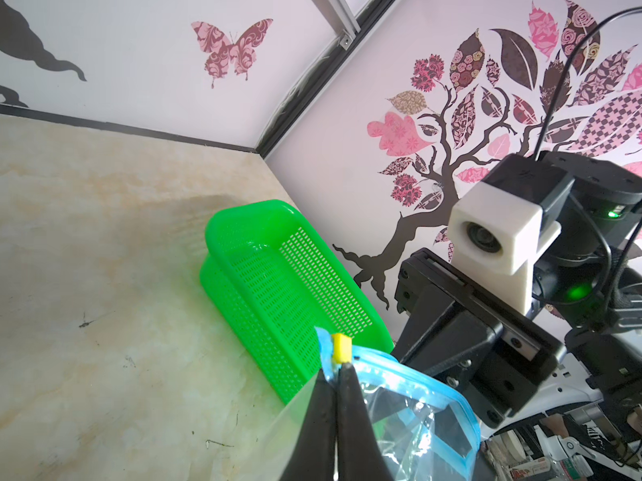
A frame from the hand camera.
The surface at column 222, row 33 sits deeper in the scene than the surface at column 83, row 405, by 10.1 inches.
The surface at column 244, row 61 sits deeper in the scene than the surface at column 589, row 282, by 16.0 inches.
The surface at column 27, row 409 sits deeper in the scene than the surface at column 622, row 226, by 2.7 inches.
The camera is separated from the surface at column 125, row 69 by 18.1 inches.
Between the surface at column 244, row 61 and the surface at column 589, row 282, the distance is 27.5 inches.
